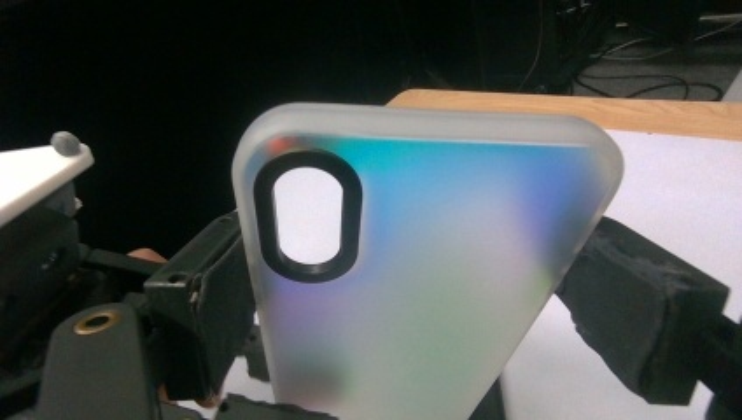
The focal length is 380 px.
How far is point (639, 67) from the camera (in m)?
1.583
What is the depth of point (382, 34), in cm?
144.8
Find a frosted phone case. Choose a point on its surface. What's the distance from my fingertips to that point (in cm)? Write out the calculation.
Where the fingertips would meet: pixel (400, 231), depth ≈ 11.2 cm
Frosted phone case: pixel (480, 189), depth ≈ 6.5 cm
Forward = object depth - fingertip depth = 6.5 - 11.2 = -4.7 cm
Right of the fingertips ≈ 1.0 cm
Down from the fingertips ≈ -1.0 cm
Total distance = √(forward² + right² + down²) = √((-4.7)² + 1.0² + (-1.0)²) = 4.9 cm
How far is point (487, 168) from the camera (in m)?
0.063
